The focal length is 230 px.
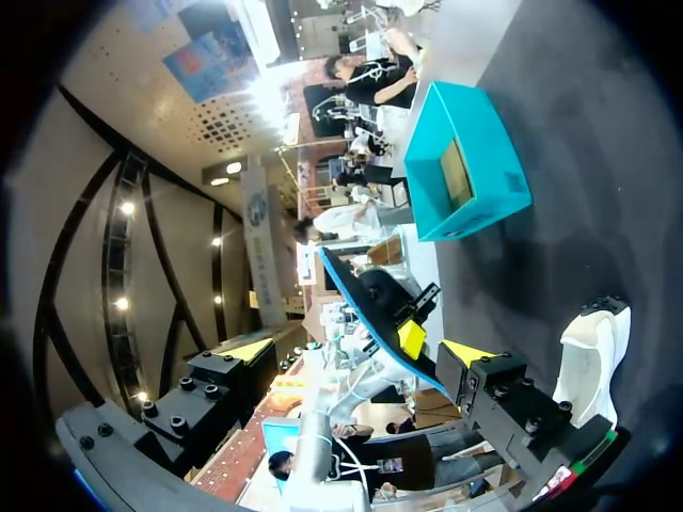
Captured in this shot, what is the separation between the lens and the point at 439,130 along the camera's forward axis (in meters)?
0.526

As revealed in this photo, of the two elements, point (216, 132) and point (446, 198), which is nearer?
point (446, 198)

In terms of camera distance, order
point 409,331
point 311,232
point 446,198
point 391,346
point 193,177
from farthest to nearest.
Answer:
point 193,177, point 311,232, point 446,198, point 409,331, point 391,346

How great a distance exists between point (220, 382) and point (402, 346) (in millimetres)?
170

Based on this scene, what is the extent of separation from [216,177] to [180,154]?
1.448 m

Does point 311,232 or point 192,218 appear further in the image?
point 192,218

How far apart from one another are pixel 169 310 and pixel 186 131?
15.179ft

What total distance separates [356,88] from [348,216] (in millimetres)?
1106

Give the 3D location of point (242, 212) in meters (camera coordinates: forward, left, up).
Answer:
(5.930, 3.373, 1.467)

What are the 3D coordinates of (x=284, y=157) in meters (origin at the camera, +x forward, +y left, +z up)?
(5.687, 2.069, 3.002)

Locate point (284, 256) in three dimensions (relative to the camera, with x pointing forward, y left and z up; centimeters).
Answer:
(648.8, 216.7, 17.5)

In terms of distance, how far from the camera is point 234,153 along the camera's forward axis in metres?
5.290

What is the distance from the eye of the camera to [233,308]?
19.223 ft

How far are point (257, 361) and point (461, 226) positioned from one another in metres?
0.521

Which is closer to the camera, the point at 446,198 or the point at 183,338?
the point at 446,198

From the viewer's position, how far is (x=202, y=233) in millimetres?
5126

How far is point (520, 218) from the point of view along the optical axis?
0.364 metres

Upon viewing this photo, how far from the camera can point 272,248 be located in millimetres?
6293

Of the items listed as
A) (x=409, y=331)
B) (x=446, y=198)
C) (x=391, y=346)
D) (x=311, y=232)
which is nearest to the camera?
(x=391, y=346)

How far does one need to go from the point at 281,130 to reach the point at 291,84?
1379 millimetres

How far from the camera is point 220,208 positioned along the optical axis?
229.08 inches

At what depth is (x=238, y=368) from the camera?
7.1 cm

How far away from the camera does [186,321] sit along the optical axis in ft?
13.234
